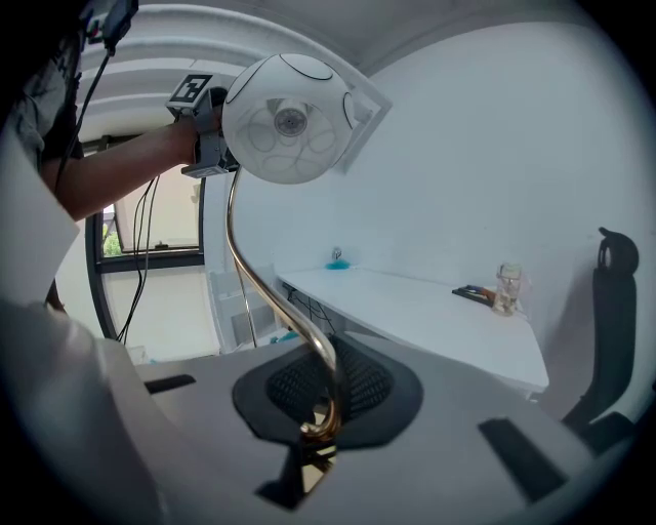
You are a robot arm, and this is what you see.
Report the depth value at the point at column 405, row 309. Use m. 0.473m
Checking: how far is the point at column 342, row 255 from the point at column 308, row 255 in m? 0.345m
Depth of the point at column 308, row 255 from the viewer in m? 1.118m
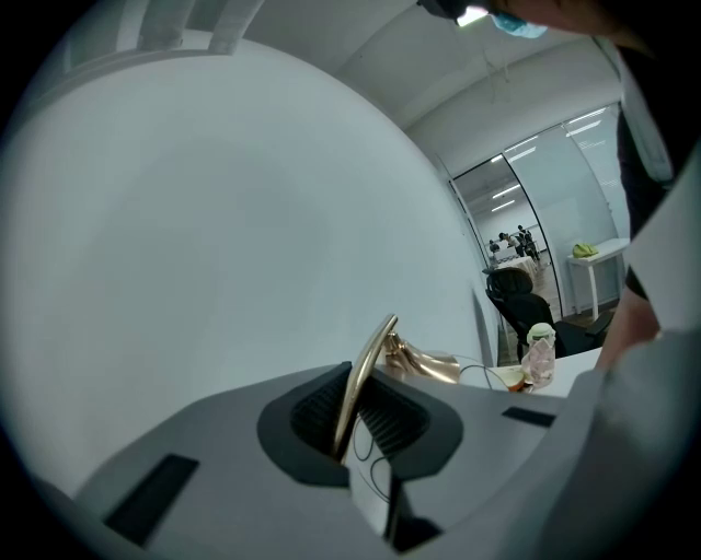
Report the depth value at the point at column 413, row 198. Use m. 0.603m
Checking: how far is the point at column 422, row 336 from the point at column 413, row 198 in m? 0.532m
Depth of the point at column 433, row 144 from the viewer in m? 1.985m
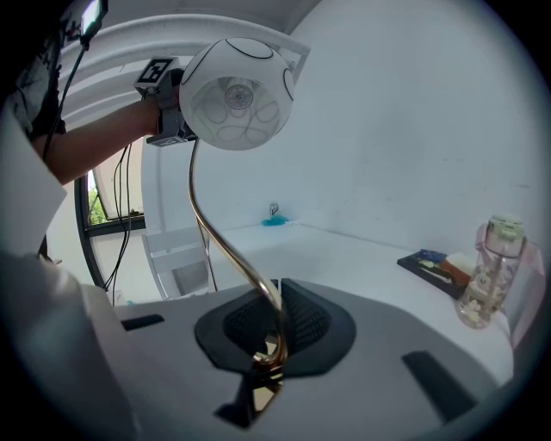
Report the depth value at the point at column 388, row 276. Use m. 0.245m
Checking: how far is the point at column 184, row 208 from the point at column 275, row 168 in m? 0.731m
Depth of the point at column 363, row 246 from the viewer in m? 0.435m
